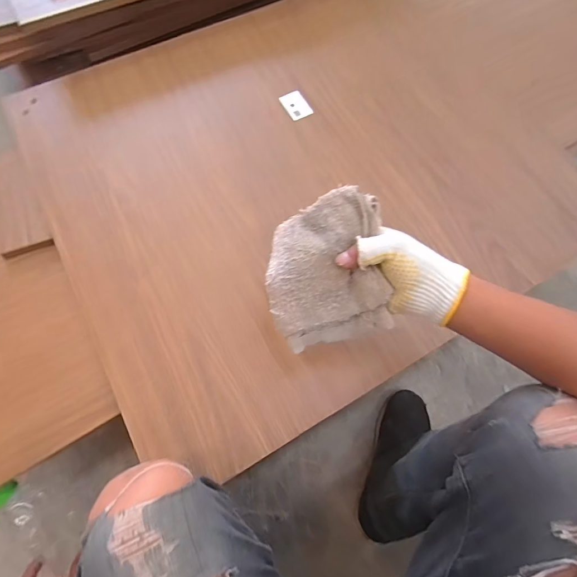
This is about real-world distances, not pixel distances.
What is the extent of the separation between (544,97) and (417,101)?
9.94 inches

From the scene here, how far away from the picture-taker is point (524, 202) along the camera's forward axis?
2.060 feet

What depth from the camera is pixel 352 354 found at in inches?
21.35

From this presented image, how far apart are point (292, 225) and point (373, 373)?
25.3cm

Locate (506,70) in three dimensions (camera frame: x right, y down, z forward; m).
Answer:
(0.428, -0.430, 0.698)

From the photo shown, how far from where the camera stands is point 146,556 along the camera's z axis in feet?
1.07

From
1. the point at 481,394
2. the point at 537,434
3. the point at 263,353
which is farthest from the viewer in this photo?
the point at 481,394

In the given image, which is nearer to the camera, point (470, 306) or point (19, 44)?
point (470, 306)

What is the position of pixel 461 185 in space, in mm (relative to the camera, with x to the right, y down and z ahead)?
(299, -179, 629)

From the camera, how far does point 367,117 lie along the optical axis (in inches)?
25.67

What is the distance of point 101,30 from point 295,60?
393mm

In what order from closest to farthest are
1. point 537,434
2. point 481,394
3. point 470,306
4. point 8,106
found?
point 537,434 < point 470,306 < point 8,106 < point 481,394

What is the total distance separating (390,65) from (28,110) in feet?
2.23

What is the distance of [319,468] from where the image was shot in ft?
2.33

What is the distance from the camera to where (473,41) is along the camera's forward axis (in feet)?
2.36

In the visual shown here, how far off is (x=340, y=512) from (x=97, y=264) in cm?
59.7

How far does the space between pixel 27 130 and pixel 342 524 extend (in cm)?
89.0

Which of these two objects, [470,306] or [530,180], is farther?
[530,180]

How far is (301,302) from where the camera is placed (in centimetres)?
40.6

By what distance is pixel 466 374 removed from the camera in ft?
2.55

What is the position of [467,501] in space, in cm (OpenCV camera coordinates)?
(17.2, 20.4, 37.3)

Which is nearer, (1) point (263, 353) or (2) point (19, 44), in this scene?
(1) point (263, 353)

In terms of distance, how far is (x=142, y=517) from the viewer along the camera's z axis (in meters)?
0.34
